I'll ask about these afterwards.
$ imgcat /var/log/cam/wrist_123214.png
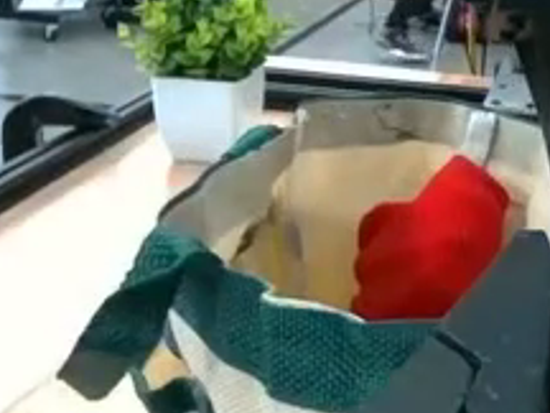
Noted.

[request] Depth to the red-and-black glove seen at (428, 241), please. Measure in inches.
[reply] 11.4 in.
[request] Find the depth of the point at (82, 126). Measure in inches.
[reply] 27.0 in.
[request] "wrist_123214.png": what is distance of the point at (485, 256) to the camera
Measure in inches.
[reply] 11.4 in.
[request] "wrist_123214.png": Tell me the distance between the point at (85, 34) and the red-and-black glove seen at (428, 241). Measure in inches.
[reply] 163.5 in.
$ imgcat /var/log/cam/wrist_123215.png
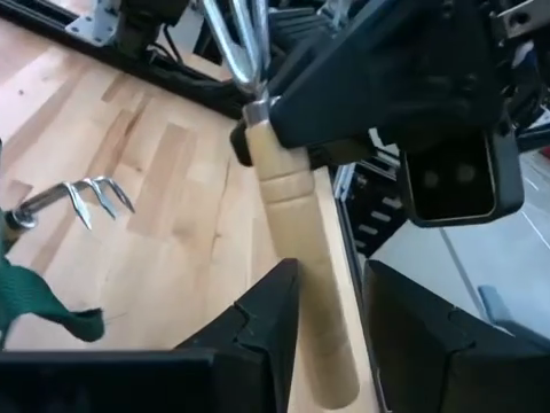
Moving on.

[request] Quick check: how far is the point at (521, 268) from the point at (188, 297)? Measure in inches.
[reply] 124.0 in.
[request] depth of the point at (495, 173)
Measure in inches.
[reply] 6.1 in.
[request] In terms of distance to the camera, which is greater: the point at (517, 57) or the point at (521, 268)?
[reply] The point at (521, 268).
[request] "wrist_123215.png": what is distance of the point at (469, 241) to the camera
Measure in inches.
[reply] 104.9 in.
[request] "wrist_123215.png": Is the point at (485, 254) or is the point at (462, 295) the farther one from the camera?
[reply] The point at (485, 254).
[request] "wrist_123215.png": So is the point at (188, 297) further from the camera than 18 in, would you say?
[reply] No.
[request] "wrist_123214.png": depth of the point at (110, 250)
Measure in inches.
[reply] 21.0 in.
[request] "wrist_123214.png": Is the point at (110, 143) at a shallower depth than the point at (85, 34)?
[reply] Yes.
